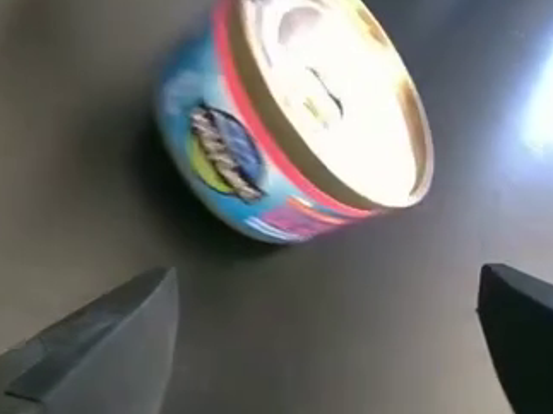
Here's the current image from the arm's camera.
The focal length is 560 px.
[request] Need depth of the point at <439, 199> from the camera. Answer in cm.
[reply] 25 cm
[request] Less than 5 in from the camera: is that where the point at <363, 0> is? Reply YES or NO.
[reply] NO
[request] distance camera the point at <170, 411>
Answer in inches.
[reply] 6 in
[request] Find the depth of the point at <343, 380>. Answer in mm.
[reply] 176 mm
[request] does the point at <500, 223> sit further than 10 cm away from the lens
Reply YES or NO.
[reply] YES
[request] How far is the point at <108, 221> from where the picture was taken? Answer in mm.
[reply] 165 mm
